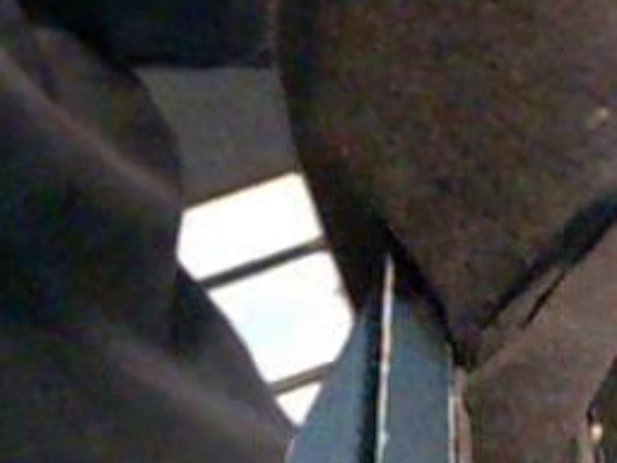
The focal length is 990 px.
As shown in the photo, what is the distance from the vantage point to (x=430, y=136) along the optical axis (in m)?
0.082

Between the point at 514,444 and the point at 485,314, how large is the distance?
0.012 metres

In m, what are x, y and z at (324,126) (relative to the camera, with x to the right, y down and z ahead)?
(0.001, -0.009, 0.088)

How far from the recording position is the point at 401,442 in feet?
0.236

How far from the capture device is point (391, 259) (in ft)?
0.283

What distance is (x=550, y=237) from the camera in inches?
3.13

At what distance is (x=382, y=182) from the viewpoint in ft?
0.279

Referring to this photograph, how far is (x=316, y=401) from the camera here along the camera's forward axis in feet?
0.261

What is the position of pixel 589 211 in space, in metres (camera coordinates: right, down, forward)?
(0.023, -0.002, 0.079)

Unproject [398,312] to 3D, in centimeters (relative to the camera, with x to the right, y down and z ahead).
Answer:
(0.7, 0.6, 8.0)

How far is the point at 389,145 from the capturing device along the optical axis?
0.084m

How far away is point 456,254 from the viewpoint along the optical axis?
3.23 inches

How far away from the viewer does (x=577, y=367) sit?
7.4cm
